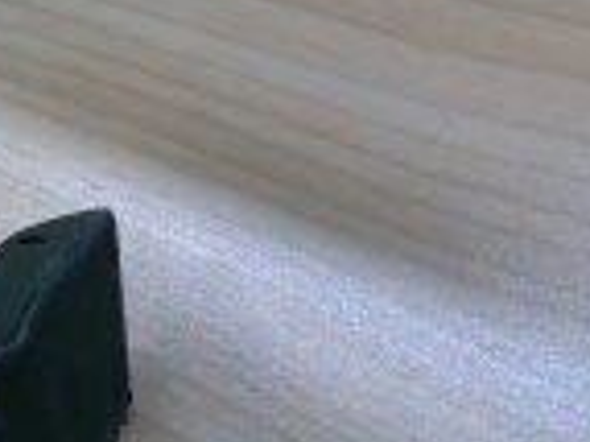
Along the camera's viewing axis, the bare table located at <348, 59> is 12.9 cm out.
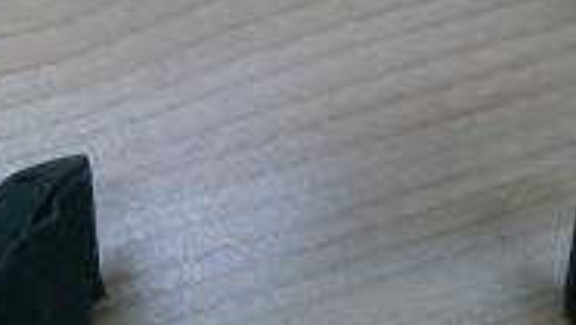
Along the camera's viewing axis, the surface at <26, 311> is 7.0 cm out.
